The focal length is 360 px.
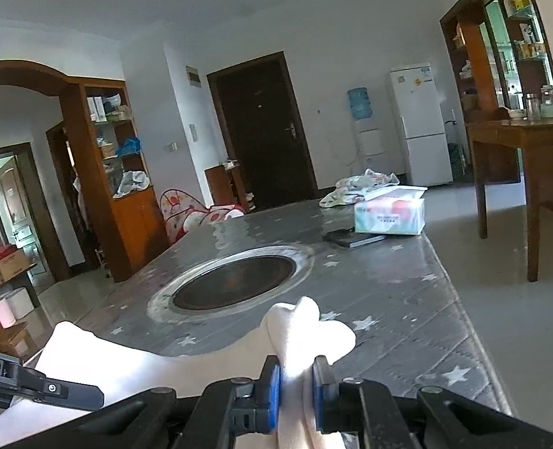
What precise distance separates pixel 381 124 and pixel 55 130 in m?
4.272

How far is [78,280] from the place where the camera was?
4.158m

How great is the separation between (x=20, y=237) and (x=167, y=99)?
8.804 ft

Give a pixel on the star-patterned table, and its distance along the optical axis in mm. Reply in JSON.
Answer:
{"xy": [392, 290], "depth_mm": 453}

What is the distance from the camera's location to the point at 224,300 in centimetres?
57.8

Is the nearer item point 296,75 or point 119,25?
point 119,25

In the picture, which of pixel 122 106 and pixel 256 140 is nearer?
pixel 122 106

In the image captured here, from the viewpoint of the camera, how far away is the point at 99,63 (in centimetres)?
349.2

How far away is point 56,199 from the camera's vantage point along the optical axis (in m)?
4.299

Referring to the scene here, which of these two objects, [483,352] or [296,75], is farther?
[296,75]

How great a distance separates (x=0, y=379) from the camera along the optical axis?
157 mm

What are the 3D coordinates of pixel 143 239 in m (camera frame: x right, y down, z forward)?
(-1.452, 0.137, 3.777)

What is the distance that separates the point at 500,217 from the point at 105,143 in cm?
384.4

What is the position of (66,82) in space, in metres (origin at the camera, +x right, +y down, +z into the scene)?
(-2.068, -1.481, 2.974)

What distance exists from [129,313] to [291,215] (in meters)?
0.562

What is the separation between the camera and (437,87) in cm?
399.3

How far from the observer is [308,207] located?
111.8 cm

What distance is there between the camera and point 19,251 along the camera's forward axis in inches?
138.36
